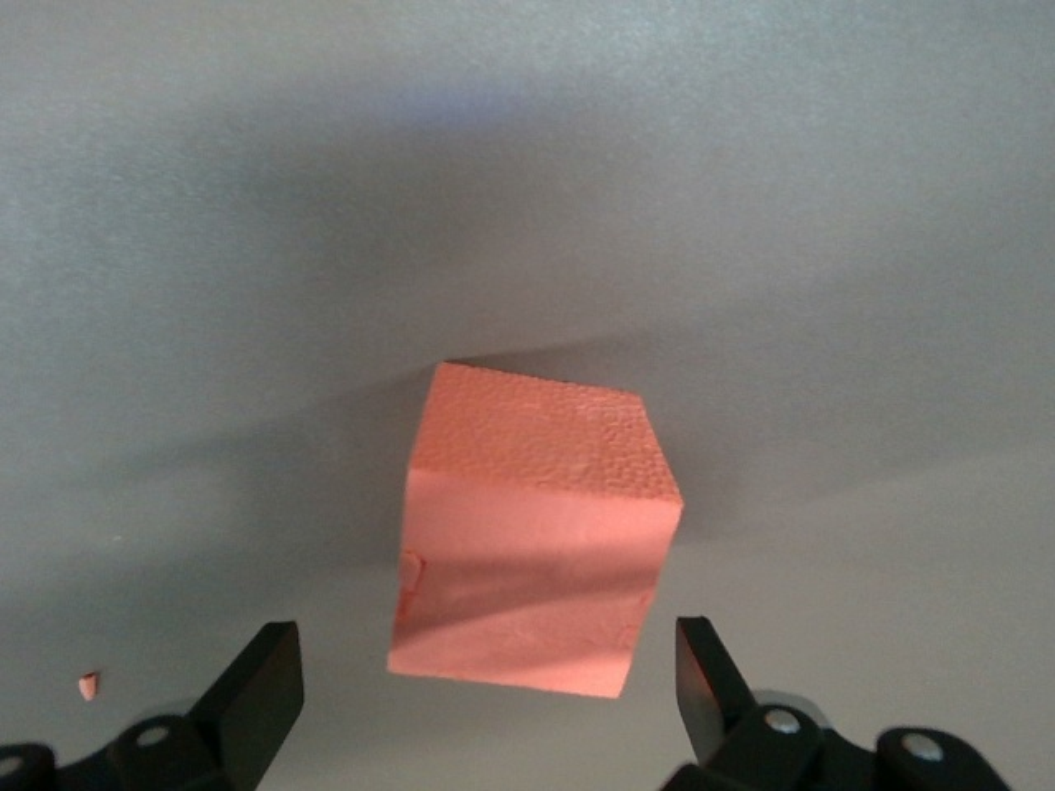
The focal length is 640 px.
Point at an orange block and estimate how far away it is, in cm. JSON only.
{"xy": [544, 503], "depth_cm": 14.1}
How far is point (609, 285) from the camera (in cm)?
18.2
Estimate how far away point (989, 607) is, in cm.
23.3
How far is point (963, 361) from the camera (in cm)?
19.1
